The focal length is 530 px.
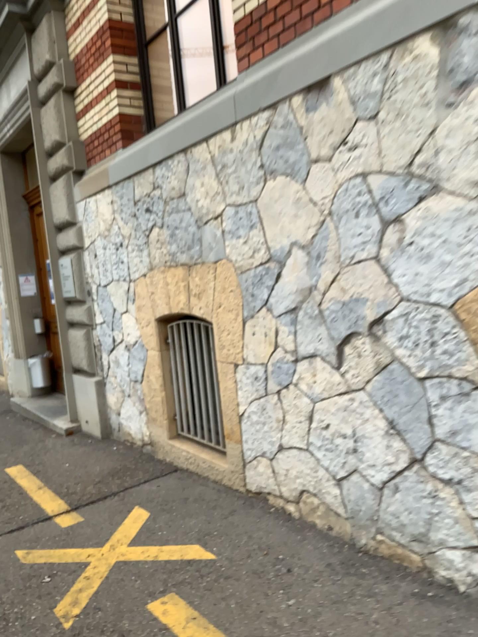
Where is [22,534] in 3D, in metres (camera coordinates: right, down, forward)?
(-1.33, 1.38, 3.31)

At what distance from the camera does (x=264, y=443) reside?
3.26 m

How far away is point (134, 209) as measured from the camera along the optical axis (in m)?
4.33

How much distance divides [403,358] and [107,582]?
1.79 m

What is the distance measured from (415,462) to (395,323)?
0.61m

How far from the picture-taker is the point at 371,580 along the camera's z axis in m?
2.36

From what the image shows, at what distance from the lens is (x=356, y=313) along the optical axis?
8.22 feet

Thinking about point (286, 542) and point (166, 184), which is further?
point (166, 184)

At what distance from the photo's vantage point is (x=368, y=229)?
2.37 meters

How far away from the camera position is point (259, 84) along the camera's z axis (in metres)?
2.87

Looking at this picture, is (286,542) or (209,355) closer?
(286,542)

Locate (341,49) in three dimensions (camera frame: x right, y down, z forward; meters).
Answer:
(0.46, -1.16, 2.37)

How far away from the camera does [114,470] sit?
4.27 metres

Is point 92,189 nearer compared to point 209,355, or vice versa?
point 209,355

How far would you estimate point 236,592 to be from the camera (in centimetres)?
241

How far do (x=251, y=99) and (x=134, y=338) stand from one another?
2.43m

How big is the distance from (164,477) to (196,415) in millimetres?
517

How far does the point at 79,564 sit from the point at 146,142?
9.19 feet

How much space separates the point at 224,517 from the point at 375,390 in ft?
4.31

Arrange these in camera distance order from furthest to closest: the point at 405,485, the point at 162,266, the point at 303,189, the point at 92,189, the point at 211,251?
the point at 92,189, the point at 162,266, the point at 211,251, the point at 303,189, the point at 405,485

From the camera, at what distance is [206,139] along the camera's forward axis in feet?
11.0

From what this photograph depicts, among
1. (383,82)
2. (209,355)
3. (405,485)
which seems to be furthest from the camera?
(209,355)

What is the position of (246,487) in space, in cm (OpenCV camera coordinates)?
(6, 114, 345)
